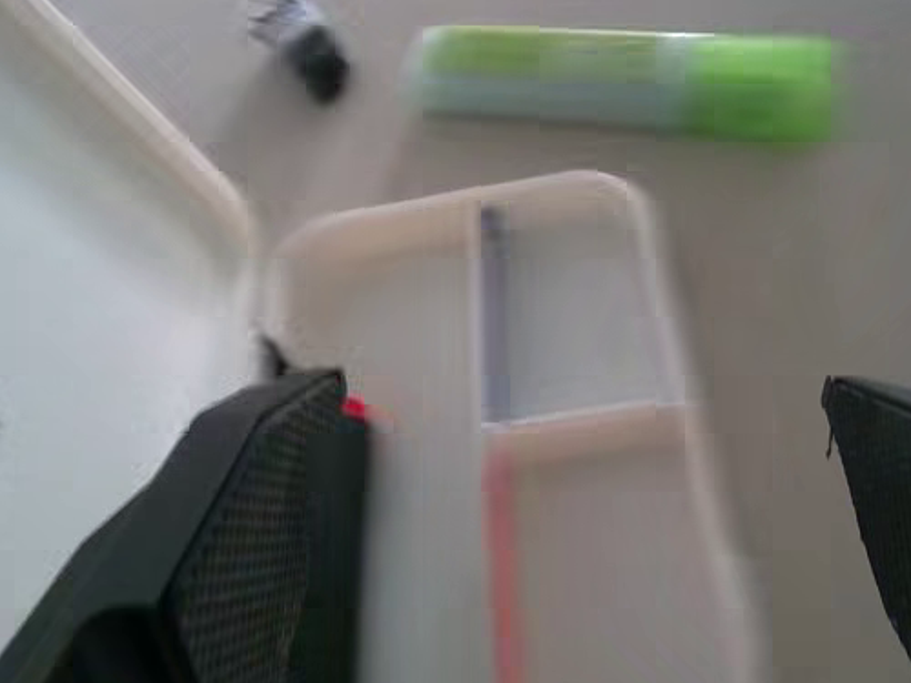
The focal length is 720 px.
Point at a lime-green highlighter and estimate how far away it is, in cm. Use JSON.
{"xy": [760, 90], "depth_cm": 18.6}
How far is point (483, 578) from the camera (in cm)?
14.4
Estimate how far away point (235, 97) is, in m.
0.247
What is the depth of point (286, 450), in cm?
8.0
